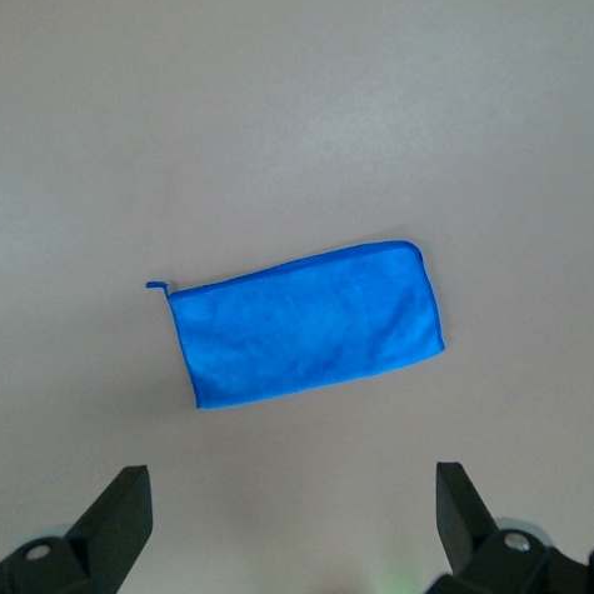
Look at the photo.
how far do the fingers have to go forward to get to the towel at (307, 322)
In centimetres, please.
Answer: 38.9 cm.
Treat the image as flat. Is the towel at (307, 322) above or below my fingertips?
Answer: Above.
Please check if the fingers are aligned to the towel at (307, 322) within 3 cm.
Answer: Yes.
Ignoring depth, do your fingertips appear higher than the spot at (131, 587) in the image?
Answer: Yes.
